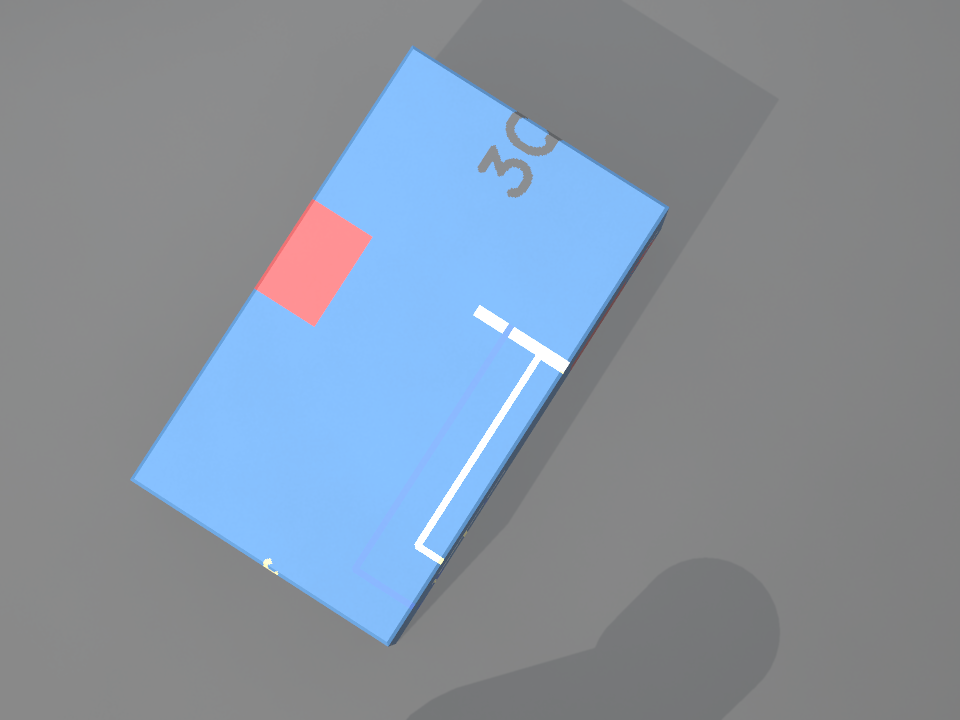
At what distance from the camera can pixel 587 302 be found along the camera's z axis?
64.4 cm

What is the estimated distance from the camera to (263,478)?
2.104 ft

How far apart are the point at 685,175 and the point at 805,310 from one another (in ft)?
0.147

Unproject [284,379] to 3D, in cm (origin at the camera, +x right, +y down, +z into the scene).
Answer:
(-4.5, 0.5, 64.3)

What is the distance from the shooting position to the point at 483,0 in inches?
27.30

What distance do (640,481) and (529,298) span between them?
0.213 feet

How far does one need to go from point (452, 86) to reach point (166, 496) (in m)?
0.116

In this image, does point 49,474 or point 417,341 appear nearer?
point 417,341

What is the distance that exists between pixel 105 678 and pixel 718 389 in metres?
0.166

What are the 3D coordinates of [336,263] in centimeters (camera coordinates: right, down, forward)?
(-3.3, -2.2, 64.5)

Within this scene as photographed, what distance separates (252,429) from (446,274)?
57 millimetres

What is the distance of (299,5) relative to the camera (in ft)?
2.276

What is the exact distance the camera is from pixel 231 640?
2.233ft

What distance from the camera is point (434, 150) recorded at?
647mm

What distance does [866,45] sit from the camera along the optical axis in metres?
0.691

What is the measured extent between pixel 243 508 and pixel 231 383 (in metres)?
0.029

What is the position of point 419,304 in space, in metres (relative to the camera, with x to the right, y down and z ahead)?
(-0.014, -0.013, 0.644)

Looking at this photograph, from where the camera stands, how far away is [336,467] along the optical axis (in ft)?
2.104

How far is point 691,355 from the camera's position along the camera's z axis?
685 mm

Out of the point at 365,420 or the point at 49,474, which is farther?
the point at 49,474

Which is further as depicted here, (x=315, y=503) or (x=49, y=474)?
(x=49, y=474)
